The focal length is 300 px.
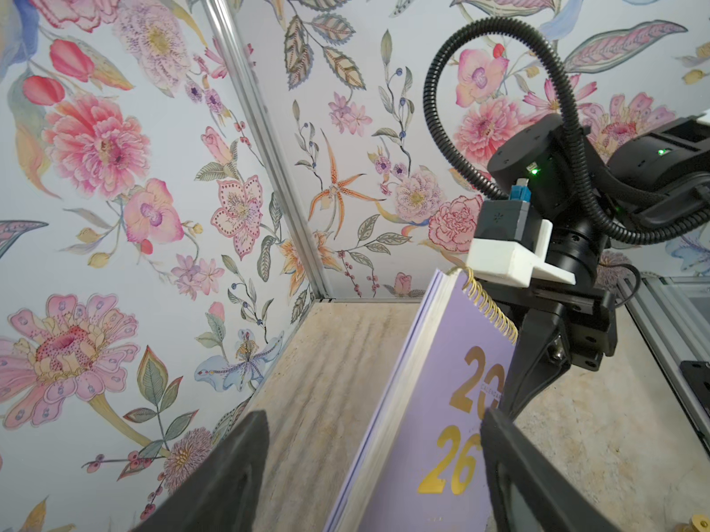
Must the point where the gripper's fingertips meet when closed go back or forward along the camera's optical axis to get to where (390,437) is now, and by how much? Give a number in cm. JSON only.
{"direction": "forward", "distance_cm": 3.5}

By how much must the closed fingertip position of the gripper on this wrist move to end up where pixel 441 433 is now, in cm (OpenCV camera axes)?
(3.9, 3.5, 6.1)

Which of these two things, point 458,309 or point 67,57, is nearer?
point 458,309

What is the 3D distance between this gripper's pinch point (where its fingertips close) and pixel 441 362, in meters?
0.063

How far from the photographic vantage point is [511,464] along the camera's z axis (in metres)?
0.075

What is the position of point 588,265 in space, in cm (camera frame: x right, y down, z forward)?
(18.8, -0.1, 22.6)

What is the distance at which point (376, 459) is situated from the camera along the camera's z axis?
130 mm

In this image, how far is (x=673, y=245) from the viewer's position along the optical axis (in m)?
0.540

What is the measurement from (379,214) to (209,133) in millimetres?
385

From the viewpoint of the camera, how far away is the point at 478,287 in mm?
161

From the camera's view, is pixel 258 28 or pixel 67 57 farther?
pixel 258 28

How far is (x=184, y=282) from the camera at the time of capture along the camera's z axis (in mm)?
539

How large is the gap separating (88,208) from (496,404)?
0.523 m

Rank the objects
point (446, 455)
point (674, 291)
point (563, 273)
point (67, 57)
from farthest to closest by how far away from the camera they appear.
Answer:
point (674, 291), point (67, 57), point (563, 273), point (446, 455)

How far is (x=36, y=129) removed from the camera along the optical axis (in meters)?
0.376

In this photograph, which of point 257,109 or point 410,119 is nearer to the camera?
point 410,119

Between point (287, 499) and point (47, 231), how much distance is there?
0.457 metres

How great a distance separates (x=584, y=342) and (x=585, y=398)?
1.060 ft

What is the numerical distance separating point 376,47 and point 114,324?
0.599 m

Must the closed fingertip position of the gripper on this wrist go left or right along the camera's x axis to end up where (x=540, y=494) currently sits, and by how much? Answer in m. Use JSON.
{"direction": "right", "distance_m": 0.033}

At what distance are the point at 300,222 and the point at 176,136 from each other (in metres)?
0.333

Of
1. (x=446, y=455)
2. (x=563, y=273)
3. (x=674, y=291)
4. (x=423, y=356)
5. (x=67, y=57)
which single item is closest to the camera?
(x=423, y=356)

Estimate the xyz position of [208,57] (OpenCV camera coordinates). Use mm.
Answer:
(-283, -383, 598)

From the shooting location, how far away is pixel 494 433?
0.085m

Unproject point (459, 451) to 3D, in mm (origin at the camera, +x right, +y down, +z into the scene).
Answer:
(62, 102, 173)

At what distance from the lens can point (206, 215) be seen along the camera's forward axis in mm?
583

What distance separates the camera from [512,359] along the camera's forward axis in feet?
0.670
